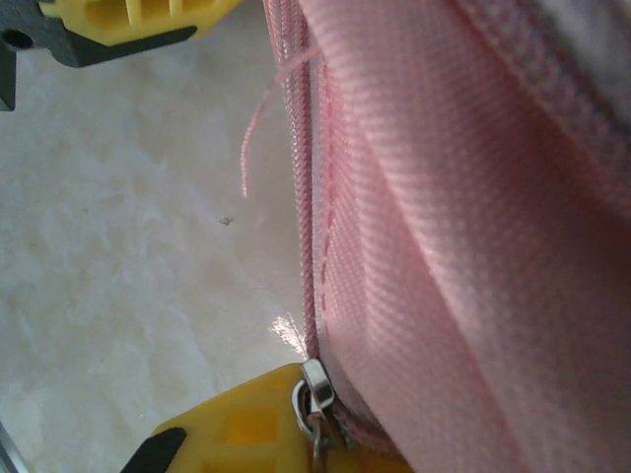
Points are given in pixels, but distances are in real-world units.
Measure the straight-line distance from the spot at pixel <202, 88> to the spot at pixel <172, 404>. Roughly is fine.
approx. 136 mm
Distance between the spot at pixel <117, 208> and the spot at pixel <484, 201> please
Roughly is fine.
approx. 177 mm
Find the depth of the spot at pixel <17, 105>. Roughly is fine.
approx. 228 mm
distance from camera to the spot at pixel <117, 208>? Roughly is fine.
approx. 185 mm
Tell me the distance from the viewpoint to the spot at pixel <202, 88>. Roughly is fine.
approx. 166 mm
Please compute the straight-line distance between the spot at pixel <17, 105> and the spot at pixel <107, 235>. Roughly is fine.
approx. 117 mm
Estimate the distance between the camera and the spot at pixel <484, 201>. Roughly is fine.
approx. 56 mm
